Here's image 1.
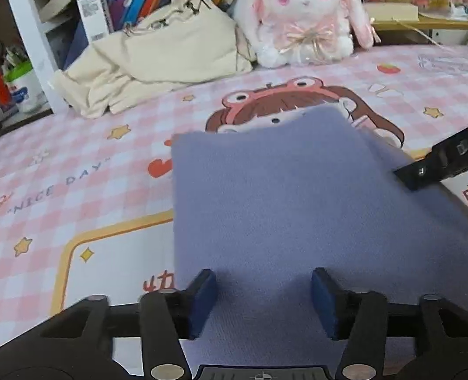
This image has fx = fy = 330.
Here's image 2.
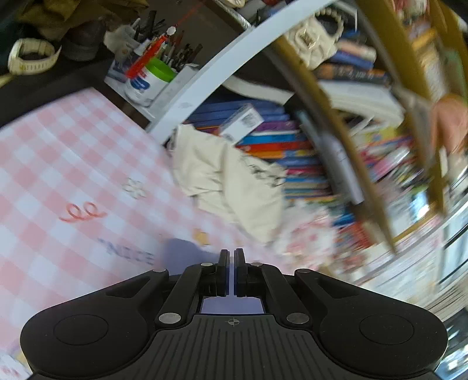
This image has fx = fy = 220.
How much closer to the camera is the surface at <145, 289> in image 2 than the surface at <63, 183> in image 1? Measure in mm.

288 mm.

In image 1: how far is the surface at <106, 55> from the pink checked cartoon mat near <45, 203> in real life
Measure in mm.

276 mm.

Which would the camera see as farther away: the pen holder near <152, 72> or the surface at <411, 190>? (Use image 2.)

The surface at <411, 190>.

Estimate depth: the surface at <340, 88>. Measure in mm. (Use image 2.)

379 mm.

